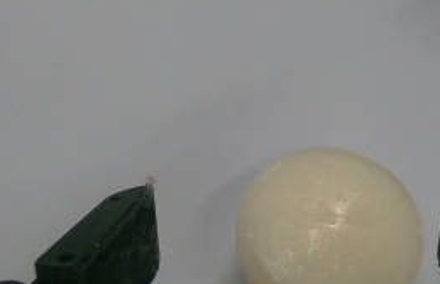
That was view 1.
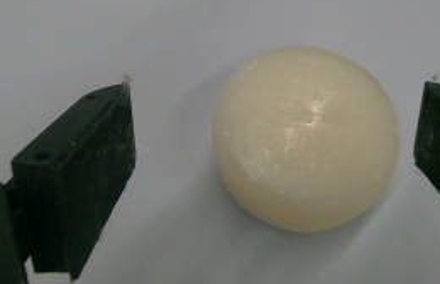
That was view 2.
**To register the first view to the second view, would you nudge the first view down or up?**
Up

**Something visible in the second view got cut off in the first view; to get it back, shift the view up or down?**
Down

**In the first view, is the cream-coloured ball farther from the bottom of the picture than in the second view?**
No

